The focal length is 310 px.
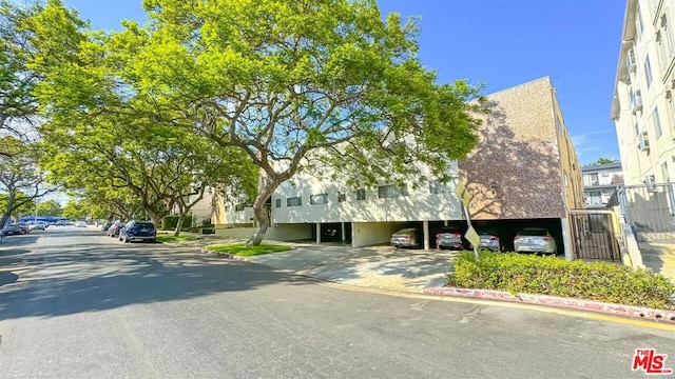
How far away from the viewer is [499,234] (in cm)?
1644

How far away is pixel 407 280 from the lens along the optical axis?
9.52 metres

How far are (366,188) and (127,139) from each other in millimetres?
14954

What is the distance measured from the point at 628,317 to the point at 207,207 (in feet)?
163

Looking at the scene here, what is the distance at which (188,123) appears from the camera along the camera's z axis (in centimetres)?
1448

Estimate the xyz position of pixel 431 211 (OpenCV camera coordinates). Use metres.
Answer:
(5.10, 1.17, 16.98)

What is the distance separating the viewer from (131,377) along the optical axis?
3.57m

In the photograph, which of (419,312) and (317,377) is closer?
(317,377)

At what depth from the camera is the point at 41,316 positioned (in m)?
6.02

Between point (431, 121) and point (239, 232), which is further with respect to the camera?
point (239, 232)

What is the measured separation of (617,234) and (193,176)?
28424 millimetres

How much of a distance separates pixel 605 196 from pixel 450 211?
36.6 m

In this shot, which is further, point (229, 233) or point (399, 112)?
point (229, 233)

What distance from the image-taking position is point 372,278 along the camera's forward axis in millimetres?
10180

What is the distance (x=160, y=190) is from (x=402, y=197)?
2653cm

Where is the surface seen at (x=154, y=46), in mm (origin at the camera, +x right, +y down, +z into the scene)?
(-5900, -4607, 10125)

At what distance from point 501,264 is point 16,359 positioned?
878 cm

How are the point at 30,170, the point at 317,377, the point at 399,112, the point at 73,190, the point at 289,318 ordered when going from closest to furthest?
the point at 317,377 < the point at 289,318 < the point at 399,112 < the point at 30,170 < the point at 73,190

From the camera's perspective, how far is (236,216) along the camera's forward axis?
35.9 metres

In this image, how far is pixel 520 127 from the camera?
14766mm

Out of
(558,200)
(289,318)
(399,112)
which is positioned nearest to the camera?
(289,318)

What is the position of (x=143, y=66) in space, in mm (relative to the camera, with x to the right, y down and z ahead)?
(-5801, -3683, 9414)

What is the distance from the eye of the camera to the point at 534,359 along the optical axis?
13.0ft
